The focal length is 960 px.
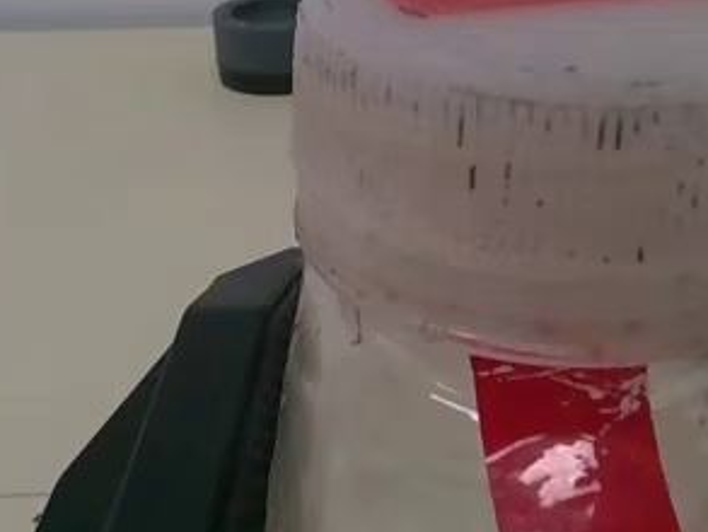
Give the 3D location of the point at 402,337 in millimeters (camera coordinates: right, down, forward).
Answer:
(3, 5, 67)

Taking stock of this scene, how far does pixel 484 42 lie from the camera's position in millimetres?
57

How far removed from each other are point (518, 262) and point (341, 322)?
0.054 ft

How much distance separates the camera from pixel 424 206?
60 millimetres

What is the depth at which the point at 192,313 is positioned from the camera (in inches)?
3.04

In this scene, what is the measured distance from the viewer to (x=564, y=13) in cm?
6.1

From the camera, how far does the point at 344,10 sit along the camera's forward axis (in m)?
0.062

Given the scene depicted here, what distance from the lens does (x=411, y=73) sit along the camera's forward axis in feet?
0.187

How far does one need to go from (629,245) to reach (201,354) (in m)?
0.033

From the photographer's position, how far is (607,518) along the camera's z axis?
0.200 ft

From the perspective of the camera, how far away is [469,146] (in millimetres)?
57

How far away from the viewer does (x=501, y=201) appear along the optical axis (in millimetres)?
58

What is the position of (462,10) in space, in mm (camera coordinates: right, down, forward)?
(7, -17, 61)

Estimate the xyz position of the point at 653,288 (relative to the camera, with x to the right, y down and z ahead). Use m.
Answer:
(0.019, 0.001, 0.061)
